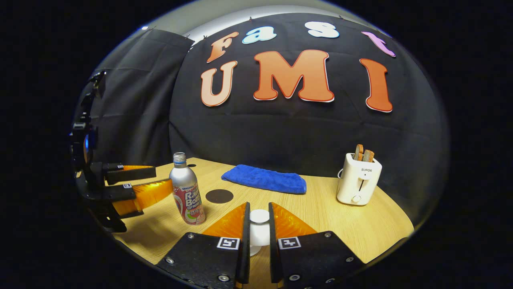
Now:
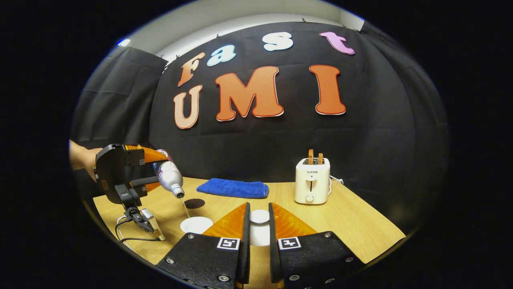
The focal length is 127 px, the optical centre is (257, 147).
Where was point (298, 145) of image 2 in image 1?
[344, 137]
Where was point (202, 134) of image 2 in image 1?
[234, 113]
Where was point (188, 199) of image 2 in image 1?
[212, 190]
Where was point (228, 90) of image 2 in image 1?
[270, 67]
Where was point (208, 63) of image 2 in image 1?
[244, 41]
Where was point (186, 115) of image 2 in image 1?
[215, 92]
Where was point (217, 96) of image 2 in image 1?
[255, 73]
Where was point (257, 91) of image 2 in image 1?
[305, 72]
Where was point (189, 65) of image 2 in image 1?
[220, 43]
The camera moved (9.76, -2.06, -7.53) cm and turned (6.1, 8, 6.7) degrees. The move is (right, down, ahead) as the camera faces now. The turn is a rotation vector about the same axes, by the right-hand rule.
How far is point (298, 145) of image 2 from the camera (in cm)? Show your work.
Same point in image 1: (344, 137)
Lens distortion: too large to triangulate
Depth ≈ 54.2 cm
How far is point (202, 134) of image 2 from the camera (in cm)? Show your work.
Same point in image 1: (234, 113)
Lens distortion: too large to triangulate
Depth ≈ 68.3 cm
